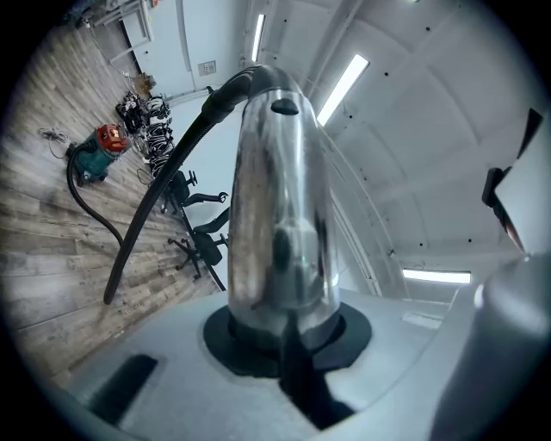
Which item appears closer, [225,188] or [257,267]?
[257,267]

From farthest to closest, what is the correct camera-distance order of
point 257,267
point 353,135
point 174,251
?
1. point 353,135
2. point 174,251
3. point 257,267

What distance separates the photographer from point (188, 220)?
7.381ft

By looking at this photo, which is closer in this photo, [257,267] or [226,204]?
[257,267]

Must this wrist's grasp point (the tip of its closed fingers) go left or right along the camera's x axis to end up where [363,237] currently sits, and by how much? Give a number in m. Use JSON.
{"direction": "right", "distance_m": 1.984}

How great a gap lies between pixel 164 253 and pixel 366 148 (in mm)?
3688

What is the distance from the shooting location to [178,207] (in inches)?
83.81

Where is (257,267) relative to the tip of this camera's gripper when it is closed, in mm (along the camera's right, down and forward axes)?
(-20, -28, -45)

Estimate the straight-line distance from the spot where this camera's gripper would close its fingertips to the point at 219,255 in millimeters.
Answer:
1988

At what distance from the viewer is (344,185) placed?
2.700 metres

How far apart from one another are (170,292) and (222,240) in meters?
0.839

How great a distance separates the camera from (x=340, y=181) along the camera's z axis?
9.410 feet

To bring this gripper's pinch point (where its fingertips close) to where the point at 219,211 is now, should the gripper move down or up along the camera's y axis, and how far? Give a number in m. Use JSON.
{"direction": "up", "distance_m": 0.202}

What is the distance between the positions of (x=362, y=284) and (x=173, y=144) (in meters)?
5.577

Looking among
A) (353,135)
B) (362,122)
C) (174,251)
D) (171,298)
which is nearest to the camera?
(171,298)

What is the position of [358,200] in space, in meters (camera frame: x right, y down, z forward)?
(1.692, -0.405, 2.571)

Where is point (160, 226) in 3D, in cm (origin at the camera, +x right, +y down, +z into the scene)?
(-156.4, 9.4, 136.0)

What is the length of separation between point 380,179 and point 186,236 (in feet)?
12.789

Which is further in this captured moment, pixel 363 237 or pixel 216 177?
pixel 363 237

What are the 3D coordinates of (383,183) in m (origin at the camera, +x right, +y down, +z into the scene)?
(2.145, -0.730, 2.258)

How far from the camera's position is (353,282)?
112.87 inches

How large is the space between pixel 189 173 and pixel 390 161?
3410mm

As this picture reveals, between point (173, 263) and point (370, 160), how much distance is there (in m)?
3.702

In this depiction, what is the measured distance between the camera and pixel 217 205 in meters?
2.449

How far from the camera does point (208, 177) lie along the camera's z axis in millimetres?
2411

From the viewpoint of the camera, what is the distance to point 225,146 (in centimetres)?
260.9

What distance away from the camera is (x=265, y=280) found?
6.3 centimetres
